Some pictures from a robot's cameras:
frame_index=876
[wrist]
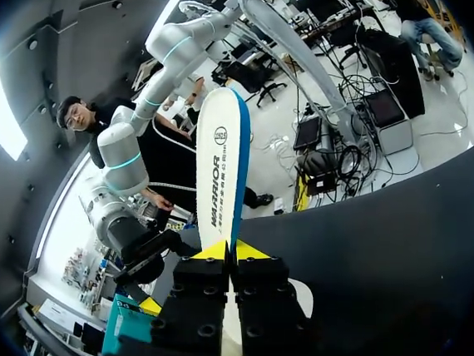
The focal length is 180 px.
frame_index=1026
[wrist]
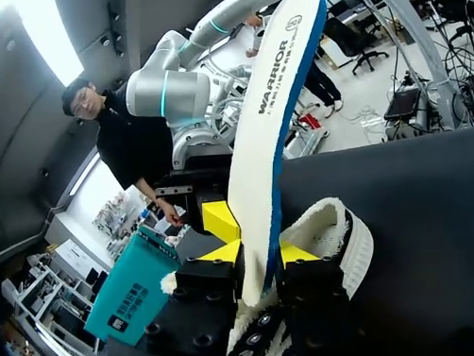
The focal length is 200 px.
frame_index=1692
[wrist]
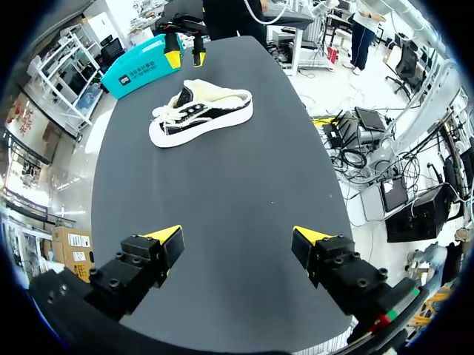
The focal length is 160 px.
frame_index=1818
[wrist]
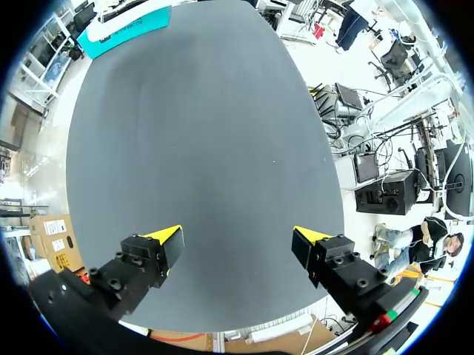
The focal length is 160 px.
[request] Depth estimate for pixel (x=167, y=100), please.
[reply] I'd estimate 0.28m.
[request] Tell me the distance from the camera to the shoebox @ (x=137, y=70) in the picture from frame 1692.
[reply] 0.42m from the camera.
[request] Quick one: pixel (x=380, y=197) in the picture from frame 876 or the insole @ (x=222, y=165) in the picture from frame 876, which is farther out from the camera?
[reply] Looks like pixel (x=380, y=197) in the picture from frame 876.
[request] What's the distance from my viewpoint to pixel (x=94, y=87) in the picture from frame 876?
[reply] That's 2.50m.
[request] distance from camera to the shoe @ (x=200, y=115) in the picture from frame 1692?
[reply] Approximately 0.31m.
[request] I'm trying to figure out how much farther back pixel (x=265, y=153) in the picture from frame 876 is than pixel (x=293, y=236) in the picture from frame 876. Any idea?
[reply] 1.73m more distance.
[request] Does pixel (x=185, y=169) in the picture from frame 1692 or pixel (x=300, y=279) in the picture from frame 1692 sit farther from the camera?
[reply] Pixel (x=185, y=169) in the picture from frame 1692, I'd say.
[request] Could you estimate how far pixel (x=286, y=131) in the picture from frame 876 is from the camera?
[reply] That's 1.94m.
